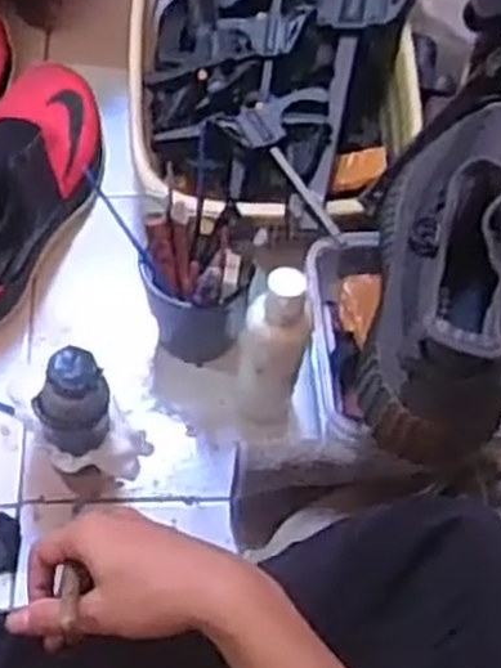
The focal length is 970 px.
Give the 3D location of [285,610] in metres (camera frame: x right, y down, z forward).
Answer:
(0.018, 0.142, 0.490)

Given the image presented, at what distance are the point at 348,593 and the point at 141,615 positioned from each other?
121 mm

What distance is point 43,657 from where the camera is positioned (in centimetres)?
55.3

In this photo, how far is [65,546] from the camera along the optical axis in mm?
535

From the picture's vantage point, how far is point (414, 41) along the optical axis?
877 mm

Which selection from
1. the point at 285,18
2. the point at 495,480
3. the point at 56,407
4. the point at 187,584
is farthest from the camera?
the point at 285,18

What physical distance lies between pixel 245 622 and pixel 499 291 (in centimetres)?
29.1

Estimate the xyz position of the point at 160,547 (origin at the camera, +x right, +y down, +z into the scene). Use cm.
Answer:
(-4.8, 11.4, 50.7)

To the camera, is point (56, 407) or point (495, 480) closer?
point (56, 407)

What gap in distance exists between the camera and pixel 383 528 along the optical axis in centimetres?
57.6

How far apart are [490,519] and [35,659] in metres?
0.279

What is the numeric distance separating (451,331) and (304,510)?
19.3 centimetres

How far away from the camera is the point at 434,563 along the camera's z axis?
1.752 feet

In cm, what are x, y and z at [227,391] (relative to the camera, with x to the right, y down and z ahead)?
(-1.9, 4.8, 78.8)

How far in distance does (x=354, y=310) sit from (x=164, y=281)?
14.8 cm

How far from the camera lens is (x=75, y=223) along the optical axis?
867mm

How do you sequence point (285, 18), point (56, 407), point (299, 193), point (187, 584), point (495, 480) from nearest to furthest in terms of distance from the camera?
1. point (187, 584)
2. point (56, 407)
3. point (495, 480)
4. point (299, 193)
5. point (285, 18)

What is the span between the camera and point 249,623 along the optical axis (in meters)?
0.478

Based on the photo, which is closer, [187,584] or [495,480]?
[187,584]

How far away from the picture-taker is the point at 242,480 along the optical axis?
0.689 meters

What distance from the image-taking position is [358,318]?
749mm

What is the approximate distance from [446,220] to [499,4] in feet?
0.952

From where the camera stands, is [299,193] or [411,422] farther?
[299,193]
